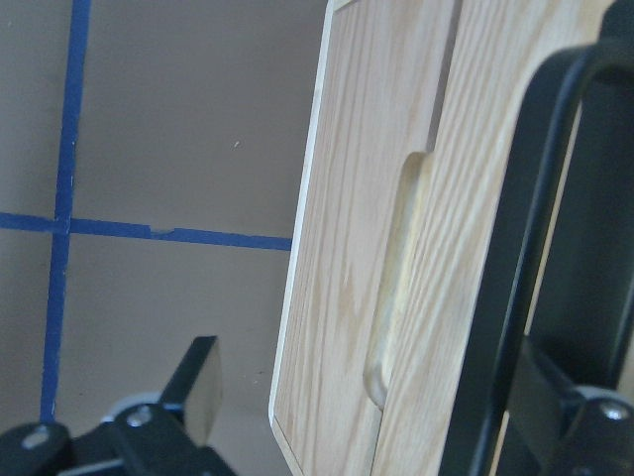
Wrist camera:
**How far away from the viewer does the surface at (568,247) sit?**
About 4.9 inches.

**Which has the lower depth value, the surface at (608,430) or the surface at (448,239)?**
The nearer one is the surface at (608,430).

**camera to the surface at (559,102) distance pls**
About 4.1 inches.

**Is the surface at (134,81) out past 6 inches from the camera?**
Yes

